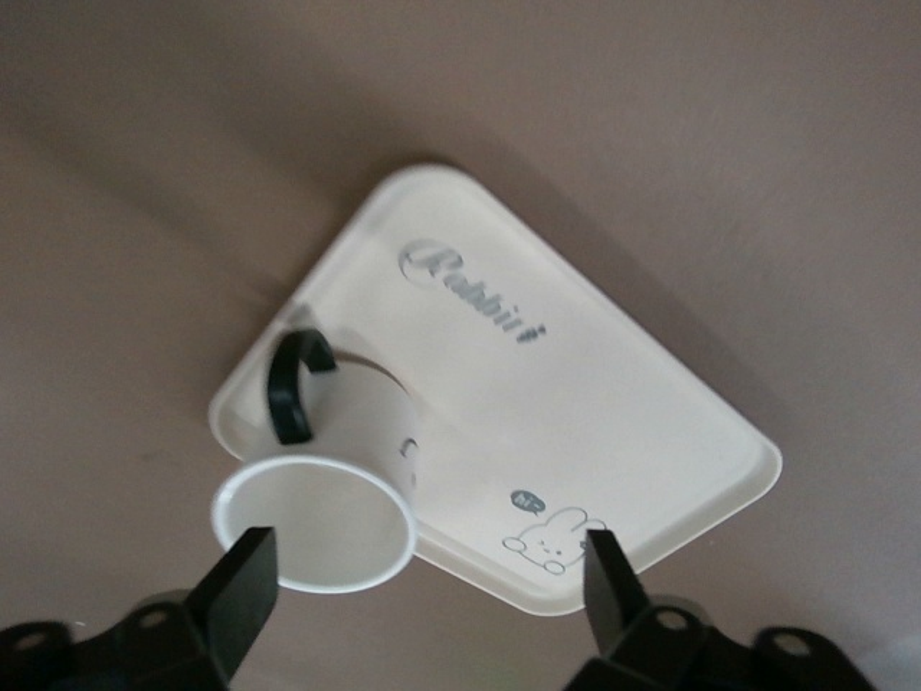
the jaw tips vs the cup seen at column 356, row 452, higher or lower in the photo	Lower.
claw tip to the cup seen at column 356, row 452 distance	9.4 centimeters.
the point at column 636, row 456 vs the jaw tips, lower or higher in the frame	Higher.
